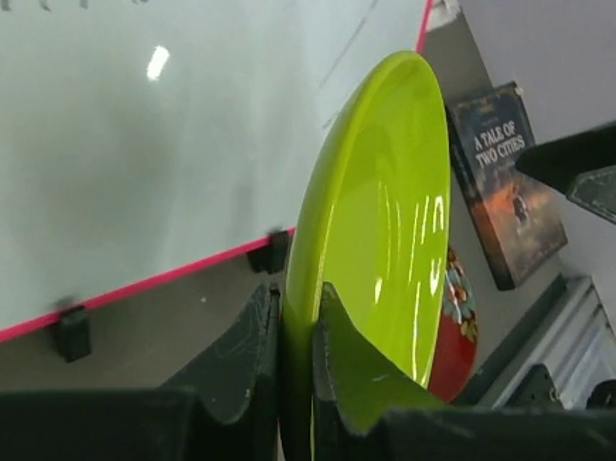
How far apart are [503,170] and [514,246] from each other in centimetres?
8.7

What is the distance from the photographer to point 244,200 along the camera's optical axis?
33.2cm

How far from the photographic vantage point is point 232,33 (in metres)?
0.272

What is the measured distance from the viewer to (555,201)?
0.755m

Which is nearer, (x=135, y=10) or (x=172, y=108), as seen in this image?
(x=135, y=10)

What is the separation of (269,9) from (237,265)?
0.172 meters

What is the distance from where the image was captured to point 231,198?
323 millimetres

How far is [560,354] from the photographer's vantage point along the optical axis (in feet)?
2.133

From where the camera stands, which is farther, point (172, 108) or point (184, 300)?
point (184, 300)

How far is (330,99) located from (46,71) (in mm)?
182

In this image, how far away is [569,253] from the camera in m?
0.769

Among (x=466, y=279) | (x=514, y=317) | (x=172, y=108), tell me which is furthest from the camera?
(x=514, y=317)

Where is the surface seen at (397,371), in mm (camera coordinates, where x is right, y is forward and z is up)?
(14, 86, -22)

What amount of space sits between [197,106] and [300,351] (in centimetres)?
20.1

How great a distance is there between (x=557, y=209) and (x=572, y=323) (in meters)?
0.142

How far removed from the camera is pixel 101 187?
0.255 metres

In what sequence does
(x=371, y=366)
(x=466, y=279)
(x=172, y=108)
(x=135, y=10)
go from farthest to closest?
(x=466, y=279) → (x=172, y=108) → (x=135, y=10) → (x=371, y=366)

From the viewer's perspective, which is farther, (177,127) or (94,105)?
(177,127)

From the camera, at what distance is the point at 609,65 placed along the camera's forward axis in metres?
0.654

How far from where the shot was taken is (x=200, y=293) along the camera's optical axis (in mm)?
356

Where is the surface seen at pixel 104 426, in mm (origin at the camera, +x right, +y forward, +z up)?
(-12, 33, -12)

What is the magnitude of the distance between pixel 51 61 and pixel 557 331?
0.620m

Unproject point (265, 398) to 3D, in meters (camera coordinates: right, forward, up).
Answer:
(-0.006, 0.081, -0.024)
